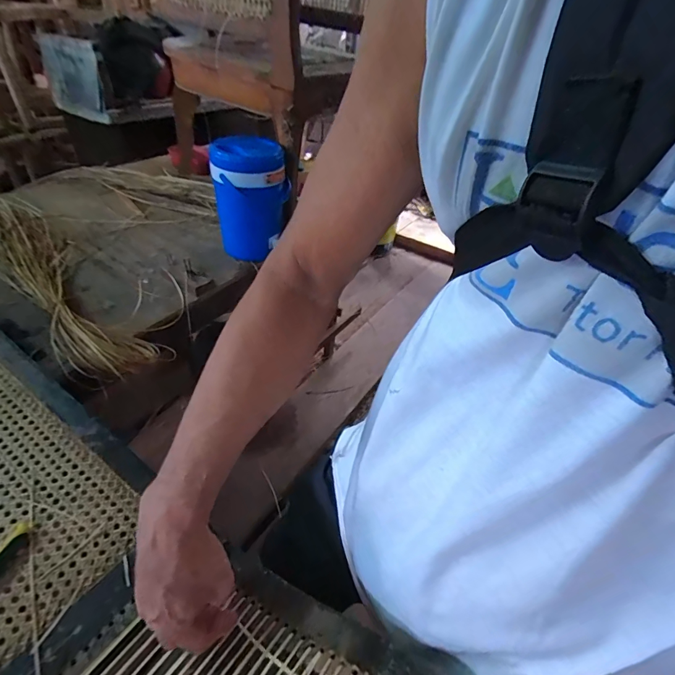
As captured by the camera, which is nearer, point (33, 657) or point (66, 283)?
point (33, 657)

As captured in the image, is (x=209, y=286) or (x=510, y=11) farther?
(x=209, y=286)

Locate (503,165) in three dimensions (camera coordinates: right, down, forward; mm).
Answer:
(72, -75, 173)

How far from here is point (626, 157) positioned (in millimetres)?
128

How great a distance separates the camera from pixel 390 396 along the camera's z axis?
274 mm

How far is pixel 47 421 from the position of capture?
0.533m

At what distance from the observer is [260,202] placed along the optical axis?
916mm

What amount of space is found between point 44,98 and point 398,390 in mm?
2567

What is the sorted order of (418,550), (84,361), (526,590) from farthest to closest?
(84,361) → (418,550) → (526,590)

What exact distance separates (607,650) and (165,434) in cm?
119.7

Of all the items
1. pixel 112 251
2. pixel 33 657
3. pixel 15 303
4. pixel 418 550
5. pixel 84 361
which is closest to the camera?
pixel 418 550

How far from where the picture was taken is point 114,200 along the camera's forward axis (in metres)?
1.135

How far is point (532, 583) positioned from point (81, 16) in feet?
7.423

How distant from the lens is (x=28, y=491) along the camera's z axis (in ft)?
1.542

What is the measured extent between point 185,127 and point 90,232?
49.1 cm

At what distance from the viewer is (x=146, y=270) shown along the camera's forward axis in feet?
3.134

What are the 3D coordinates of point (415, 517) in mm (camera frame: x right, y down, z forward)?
(54, 124, 273)

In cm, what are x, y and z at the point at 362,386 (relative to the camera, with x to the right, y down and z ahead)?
(9.8, 19.2, 154.9)

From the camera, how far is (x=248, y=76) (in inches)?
34.37

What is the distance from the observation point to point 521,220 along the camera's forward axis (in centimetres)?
16.3

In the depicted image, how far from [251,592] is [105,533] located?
0.184 m

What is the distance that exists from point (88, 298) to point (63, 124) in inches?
59.18
